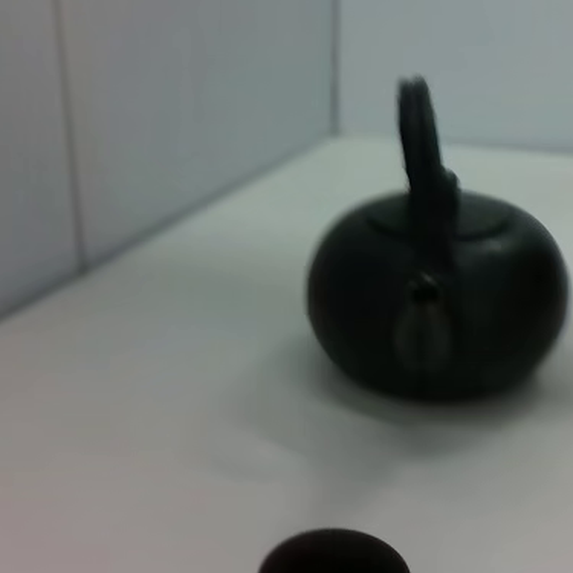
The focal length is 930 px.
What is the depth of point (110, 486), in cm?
40.4
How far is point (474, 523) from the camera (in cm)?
37.4
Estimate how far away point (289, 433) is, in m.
0.439
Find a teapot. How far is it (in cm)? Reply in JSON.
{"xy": [439, 286], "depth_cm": 39.8}
